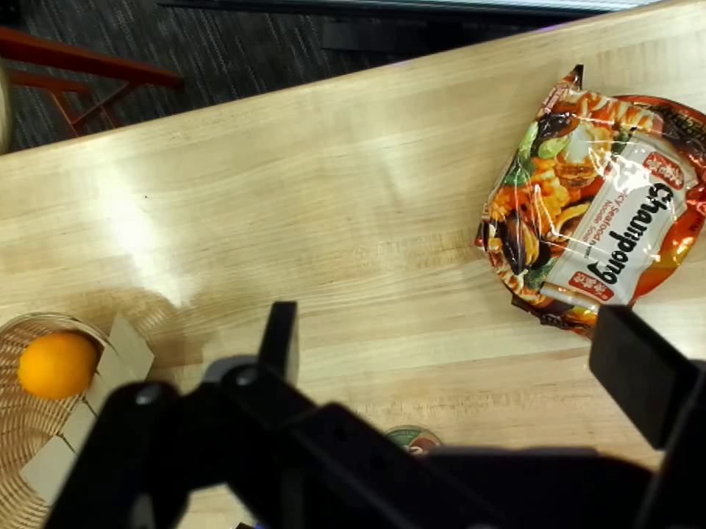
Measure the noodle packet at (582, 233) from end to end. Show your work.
Actual span ≈ 16.4 cm
Opposite edges: (535, 314), (662, 98)
Apparent span = √((662 - 535)² + (314 - 98)²) = 251 px
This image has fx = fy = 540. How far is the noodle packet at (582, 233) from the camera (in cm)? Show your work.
Distance from the camera = focal length · actual span / apparent span = 540 · 16.4 / 251 = 35.3 cm
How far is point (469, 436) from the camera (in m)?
0.441
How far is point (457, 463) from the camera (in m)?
0.093
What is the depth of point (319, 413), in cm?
9.4
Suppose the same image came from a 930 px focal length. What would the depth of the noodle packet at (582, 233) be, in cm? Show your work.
Distance from the camera = focal length · actual span / apparent span = 930 · 16.4 / 251 = 60.8 cm
